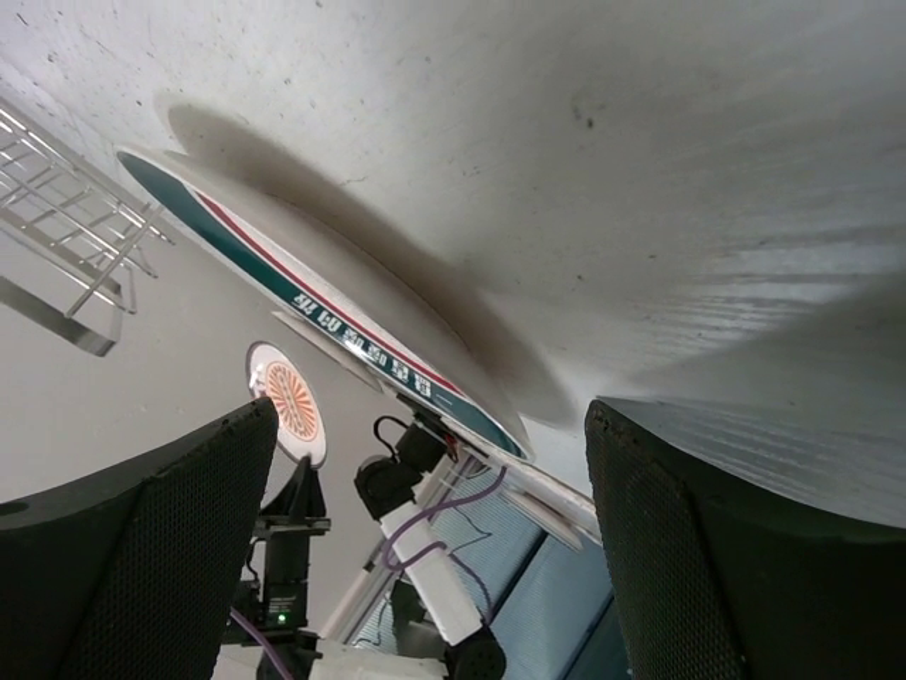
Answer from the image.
- remaining gripper advance to the plate at <341, 276>? Reply in plain English.
- That'd be 1.6 centimetres.
- Need the left-right offset of the plate at <341, 276> wrt the fingertips. Reply in plain English.
- Roughly 2.1 centimetres left.
